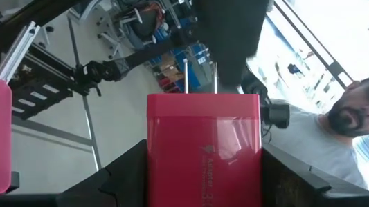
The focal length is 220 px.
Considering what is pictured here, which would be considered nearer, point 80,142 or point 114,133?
point 80,142

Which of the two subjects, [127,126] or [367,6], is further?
[367,6]

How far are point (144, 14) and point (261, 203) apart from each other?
3709mm

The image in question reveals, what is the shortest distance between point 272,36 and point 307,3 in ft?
2.175

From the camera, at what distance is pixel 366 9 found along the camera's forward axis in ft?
10.610

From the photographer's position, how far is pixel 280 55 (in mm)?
3659

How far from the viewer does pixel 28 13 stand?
433 millimetres

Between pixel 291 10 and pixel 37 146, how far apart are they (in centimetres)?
379.4

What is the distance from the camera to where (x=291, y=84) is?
3607 millimetres

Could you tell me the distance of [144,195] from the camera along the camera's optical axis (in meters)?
0.087

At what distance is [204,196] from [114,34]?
3.787 metres

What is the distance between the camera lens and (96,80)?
26.08 inches

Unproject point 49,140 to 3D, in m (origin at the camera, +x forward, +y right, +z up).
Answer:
(1.623, -0.992, -0.268)

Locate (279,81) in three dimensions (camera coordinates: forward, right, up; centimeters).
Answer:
(365.6, 153.6, 35.3)

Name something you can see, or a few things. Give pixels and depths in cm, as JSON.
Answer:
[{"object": "red block", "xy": [204, 159], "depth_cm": 8.5}]

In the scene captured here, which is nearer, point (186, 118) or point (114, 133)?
point (186, 118)

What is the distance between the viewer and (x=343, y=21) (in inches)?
131.28

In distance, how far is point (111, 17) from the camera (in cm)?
357.5
